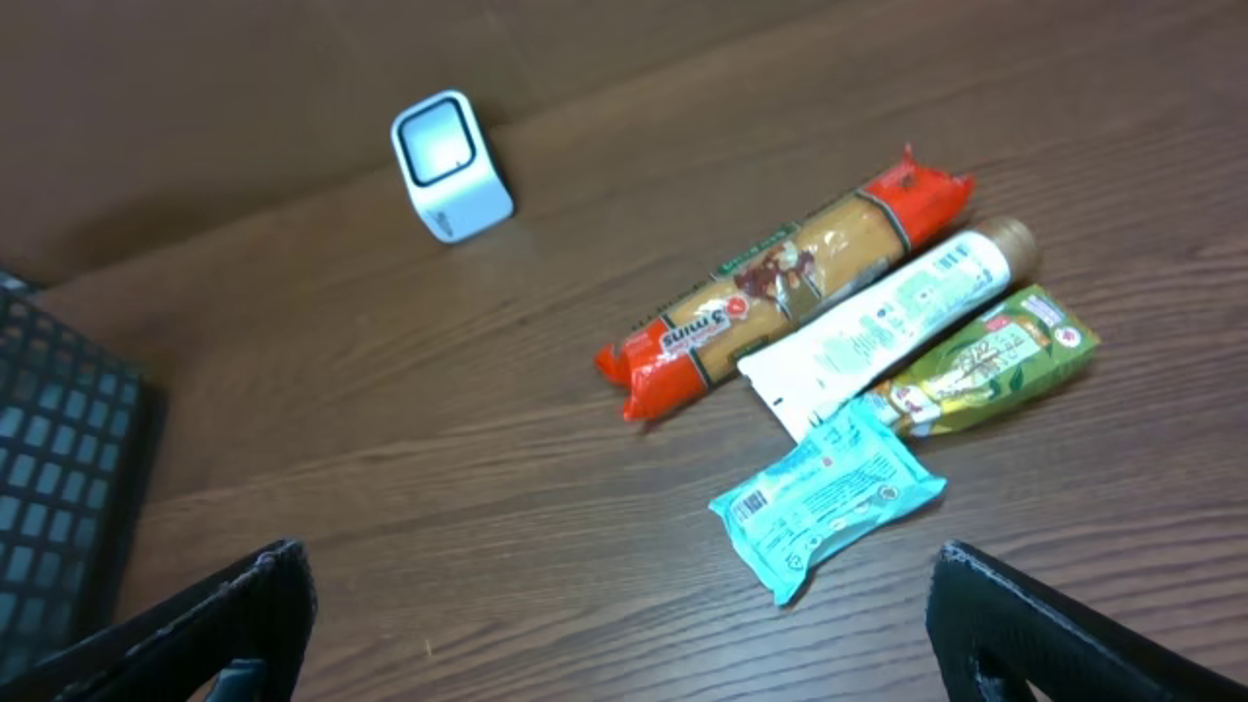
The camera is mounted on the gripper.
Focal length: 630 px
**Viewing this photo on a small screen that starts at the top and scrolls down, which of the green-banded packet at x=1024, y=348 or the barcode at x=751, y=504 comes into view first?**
the green-banded packet

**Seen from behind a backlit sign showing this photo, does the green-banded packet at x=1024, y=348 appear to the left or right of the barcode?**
left

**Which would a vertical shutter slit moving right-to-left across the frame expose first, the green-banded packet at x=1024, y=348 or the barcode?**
the green-banded packet

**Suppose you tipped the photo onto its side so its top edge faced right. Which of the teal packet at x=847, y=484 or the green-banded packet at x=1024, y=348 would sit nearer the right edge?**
the green-banded packet

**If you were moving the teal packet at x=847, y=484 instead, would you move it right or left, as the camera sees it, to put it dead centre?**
left

